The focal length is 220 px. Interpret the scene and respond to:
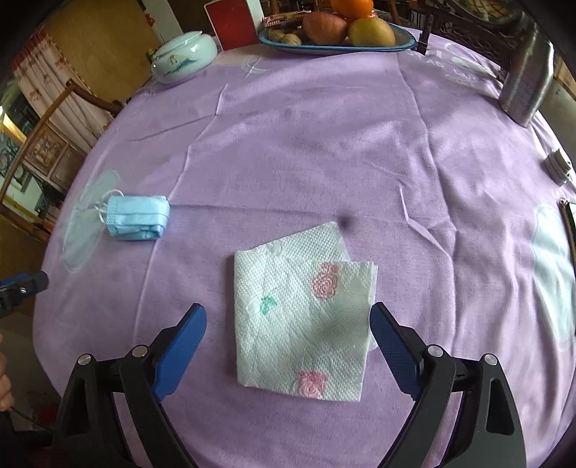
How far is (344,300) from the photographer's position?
0.13 metres

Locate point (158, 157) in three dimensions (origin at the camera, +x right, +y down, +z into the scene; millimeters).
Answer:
(-157, -106, 216)

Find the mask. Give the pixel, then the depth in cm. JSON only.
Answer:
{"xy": [138, 218], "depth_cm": 15.3}

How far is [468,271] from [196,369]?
0.21 meters

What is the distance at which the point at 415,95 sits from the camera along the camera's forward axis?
0.19 meters

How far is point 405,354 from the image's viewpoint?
0.07 meters

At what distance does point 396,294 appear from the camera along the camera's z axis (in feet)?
0.42

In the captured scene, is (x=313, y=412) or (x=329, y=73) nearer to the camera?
(x=313, y=412)

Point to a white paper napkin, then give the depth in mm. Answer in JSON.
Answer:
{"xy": [302, 316], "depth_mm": 128}

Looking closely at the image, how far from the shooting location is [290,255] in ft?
0.47

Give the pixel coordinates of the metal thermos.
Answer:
(527, 86)

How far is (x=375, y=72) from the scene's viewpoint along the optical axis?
216 mm

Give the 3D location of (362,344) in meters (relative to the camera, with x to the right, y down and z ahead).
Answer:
(0.042, 0.057, 0.115)

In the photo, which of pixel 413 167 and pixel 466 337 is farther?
pixel 413 167

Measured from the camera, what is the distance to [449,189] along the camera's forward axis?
0.471 ft

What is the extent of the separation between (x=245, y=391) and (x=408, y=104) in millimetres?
306

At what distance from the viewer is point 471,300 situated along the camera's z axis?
0.368 feet

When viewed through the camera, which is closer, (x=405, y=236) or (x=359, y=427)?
(x=359, y=427)

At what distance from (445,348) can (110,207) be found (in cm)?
28.2

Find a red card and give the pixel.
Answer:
(233, 23)

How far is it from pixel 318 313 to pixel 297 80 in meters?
0.27
